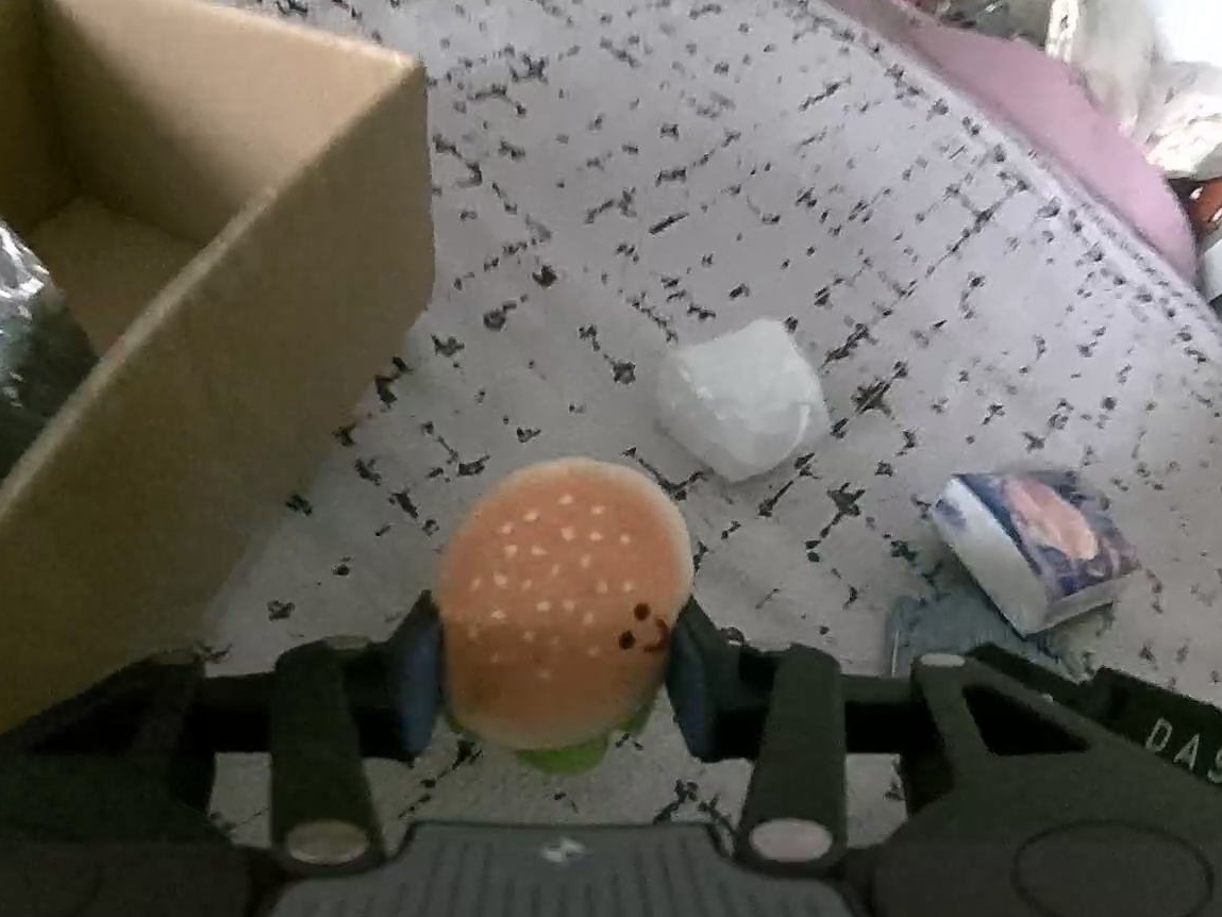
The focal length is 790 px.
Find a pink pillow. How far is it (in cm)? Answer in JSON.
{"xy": [1069, 127], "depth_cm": 41.9}
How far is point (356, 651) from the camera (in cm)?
9.8
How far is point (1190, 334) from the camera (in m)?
0.32
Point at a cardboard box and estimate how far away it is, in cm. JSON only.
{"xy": [314, 222], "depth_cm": 14.0}
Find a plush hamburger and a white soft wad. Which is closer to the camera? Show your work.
Plush hamburger: pixel (564, 595), depth: about 12.0 cm
White soft wad: pixel (739, 398), depth: about 21.6 cm
Compare the depths: 12.0 < 21.6
Answer: plush hamburger
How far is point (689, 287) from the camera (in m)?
0.27
